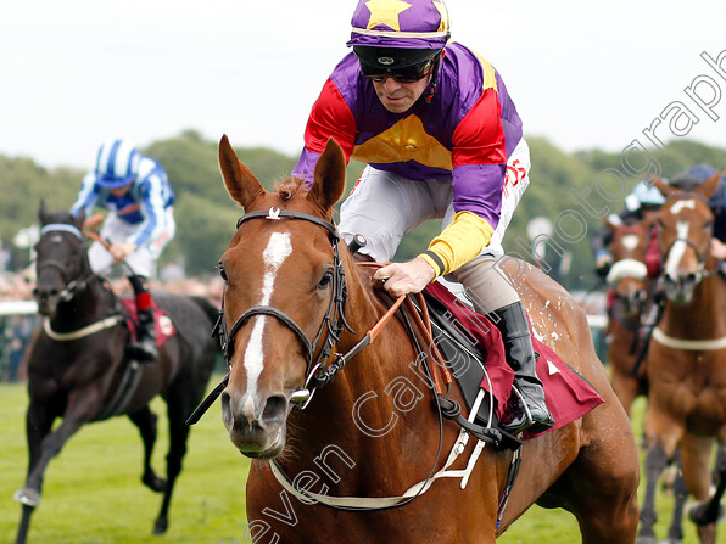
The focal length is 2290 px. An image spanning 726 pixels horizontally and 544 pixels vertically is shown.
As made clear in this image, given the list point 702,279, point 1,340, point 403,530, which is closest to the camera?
point 403,530

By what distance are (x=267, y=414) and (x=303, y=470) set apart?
120 cm

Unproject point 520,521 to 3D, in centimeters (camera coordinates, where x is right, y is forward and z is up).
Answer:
(120, 1742, -190)

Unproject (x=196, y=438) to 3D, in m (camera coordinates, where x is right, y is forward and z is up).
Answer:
(-1.99, 27.44, -2.00)

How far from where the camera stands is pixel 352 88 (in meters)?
7.16

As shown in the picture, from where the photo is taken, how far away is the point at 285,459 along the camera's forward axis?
627cm

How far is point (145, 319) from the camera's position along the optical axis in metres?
16.6

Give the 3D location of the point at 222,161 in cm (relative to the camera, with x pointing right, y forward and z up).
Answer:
(-37, 598, 29)

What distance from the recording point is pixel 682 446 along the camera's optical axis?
14.8 m

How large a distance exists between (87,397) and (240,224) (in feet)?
31.8

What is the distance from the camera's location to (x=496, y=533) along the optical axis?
7351 mm

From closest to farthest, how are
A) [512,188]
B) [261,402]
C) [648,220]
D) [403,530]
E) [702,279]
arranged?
1. [261,402]
2. [403,530]
3. [512,188]
4. [702,279]
5. [648,220]

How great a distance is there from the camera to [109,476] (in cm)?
2068

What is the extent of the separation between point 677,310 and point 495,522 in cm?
798

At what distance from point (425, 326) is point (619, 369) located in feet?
35.3

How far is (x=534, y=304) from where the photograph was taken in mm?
8942

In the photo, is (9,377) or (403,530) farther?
(9,377)

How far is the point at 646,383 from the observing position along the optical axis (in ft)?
55.9

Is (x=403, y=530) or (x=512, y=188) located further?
(x=512, y=188)

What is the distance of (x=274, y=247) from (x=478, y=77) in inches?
80.0

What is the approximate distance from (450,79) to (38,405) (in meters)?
8.43

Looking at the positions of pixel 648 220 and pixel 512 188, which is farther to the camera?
pixel 648 220

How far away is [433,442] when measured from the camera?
665 cm
